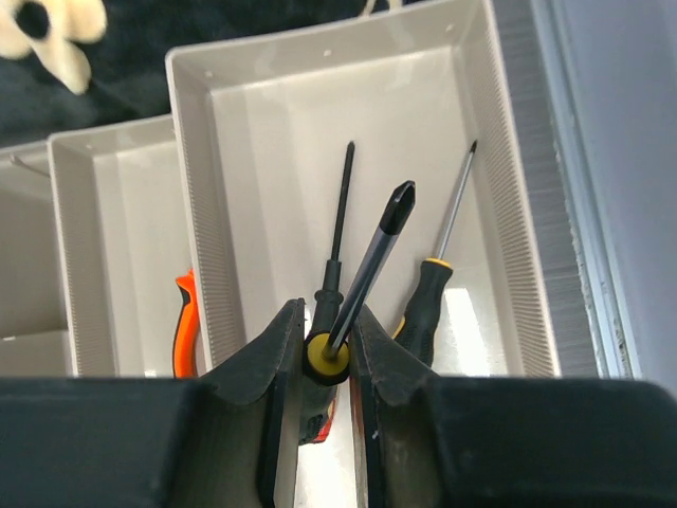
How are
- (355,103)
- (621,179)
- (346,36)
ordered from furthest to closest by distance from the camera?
(621,179) → (355,103) → (346,36)

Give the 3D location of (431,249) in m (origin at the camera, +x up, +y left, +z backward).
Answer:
(0.005, -0.056, -0.236)

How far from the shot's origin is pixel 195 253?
20.6cm

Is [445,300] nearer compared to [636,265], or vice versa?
[445,300]

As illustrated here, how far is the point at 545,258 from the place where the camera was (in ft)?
1.36

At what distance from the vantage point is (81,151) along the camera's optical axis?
310 mm

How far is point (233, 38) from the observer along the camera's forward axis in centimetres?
30.2

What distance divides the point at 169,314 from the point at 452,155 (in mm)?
229

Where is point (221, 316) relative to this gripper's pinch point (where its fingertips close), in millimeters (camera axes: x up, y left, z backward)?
(-13, 57, -71)

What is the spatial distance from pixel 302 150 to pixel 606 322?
0.38 meters

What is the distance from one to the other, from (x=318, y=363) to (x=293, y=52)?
17.8 cm

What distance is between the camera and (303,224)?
242 millimetres

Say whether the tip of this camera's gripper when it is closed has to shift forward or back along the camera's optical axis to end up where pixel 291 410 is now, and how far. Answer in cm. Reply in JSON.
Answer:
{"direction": "back", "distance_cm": 6.7}

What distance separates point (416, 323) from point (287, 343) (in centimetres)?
12.9

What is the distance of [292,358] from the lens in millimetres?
91

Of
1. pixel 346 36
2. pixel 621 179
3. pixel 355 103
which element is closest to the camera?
pixel 346 36

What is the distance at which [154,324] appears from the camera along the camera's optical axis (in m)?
0.31

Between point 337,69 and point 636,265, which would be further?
point 636,265

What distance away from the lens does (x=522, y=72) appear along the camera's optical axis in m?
0.43

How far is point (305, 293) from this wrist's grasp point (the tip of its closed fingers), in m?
0.09

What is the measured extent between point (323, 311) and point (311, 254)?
0.04 m

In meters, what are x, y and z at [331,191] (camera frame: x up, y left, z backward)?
(0.039, 0.001, -0.242)

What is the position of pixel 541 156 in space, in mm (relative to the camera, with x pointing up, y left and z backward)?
(105, -214, -424)

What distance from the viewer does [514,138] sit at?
0.650ft

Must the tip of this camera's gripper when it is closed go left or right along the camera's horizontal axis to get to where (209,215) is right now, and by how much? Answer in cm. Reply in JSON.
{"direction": "left", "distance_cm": 6.5}

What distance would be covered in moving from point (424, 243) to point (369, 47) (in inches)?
4.53

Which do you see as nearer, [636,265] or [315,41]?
[315,41]
